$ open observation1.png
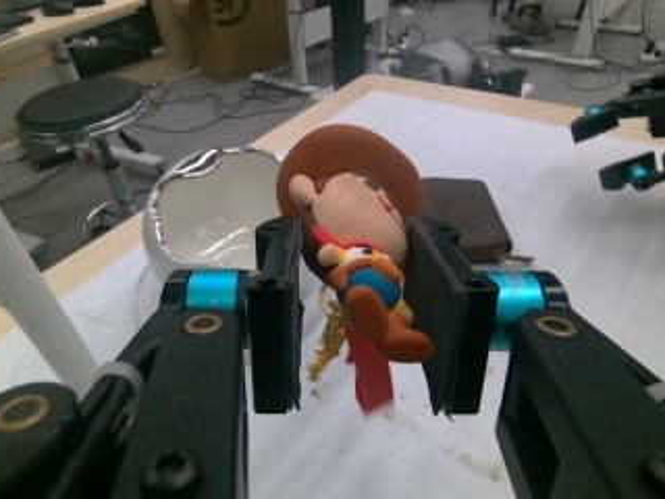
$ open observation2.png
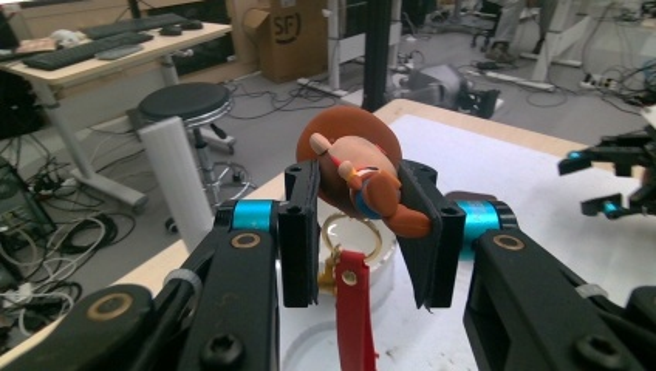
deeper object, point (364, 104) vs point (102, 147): point (102, 147)
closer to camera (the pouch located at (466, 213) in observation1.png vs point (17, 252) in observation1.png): point (17, 252) in observation1.png
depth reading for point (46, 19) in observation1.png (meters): 1.261
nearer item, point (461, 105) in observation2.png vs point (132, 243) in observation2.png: point (132, 243) in observation2.png
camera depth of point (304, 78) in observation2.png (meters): 2.663
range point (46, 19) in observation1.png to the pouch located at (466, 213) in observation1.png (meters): 1.422
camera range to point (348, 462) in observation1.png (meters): 0.269
